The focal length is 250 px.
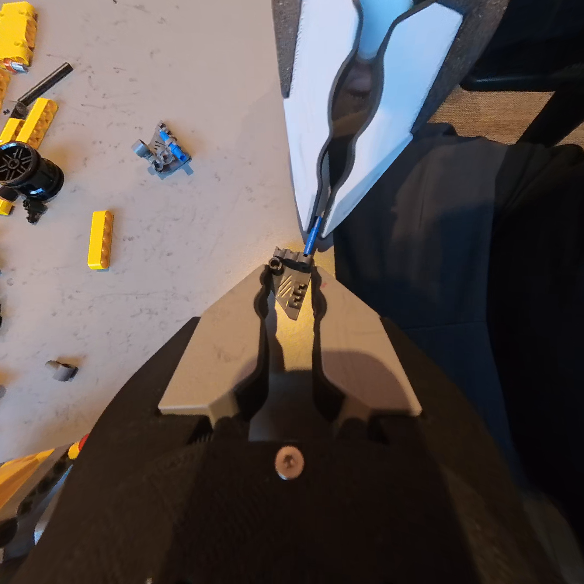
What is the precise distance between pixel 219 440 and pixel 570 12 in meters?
0.35

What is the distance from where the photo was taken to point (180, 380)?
0.07 m

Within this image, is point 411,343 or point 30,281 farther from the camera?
point 30,281

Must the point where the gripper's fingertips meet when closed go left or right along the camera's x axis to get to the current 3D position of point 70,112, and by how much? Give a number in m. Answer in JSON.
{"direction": "left", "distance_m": 0.167}

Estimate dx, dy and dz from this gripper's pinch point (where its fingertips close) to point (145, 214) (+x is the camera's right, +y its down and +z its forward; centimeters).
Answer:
(-9.9, -3.8, 1.4)

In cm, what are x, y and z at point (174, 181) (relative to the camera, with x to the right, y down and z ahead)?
(-8.2, -7.7, 17.1)

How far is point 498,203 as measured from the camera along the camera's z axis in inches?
9.47

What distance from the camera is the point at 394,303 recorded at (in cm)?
23.5

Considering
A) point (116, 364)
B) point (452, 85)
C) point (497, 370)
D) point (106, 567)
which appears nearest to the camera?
point (106, 567)

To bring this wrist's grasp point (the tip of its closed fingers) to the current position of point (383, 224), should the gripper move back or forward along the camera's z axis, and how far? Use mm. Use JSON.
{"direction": "forward", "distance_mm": 97}

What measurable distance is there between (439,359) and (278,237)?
0.17m

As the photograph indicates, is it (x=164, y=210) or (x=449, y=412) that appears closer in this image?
(x=449, y=412)

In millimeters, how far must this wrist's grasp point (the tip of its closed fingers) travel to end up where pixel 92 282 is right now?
128

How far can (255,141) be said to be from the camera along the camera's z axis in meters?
0.18

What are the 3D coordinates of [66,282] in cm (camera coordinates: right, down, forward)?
(-14.5, -0.6, 15.8)

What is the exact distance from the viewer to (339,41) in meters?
0.10

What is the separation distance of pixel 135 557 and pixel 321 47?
6.48 inches

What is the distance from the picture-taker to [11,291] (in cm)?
15.7

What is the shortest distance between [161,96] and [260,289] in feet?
0.61

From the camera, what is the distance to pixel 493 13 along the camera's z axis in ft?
0.31

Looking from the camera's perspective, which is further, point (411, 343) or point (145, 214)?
point (145, 214)

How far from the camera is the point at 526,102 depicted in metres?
0.96

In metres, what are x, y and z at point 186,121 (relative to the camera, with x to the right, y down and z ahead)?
(-0.078, -0.126, 0.181)

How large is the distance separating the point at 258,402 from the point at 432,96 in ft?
0.47

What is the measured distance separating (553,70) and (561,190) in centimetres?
11.4

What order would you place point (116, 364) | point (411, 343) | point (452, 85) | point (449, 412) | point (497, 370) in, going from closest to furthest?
1. point (449, 412)
2. point (411, 343)
3. point (452, 85)
4. point (116, 364)
5. point (497, 370)

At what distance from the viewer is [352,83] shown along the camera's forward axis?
0.483 ft
